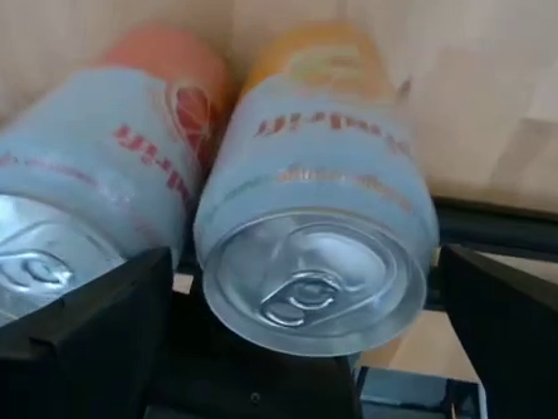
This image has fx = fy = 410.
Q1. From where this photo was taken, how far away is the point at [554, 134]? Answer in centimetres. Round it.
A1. Roughly 20 centimetres from the viewpoint.

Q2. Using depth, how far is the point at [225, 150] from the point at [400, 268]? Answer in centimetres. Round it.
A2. Around 6 centimetres, point to point.

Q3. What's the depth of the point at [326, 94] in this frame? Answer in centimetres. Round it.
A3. 12 centimetres.

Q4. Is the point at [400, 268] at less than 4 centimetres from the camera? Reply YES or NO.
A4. NO.

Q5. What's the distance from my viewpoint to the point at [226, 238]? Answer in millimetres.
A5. I'd estimate 95 millimetres.

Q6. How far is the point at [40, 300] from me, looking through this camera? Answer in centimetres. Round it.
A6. Its depth is about 12 centimetres.

